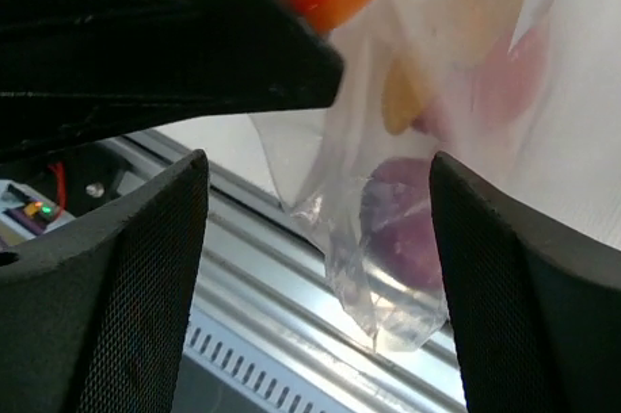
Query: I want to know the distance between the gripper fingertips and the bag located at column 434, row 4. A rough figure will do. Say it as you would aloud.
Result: Thirty-one centimetres.
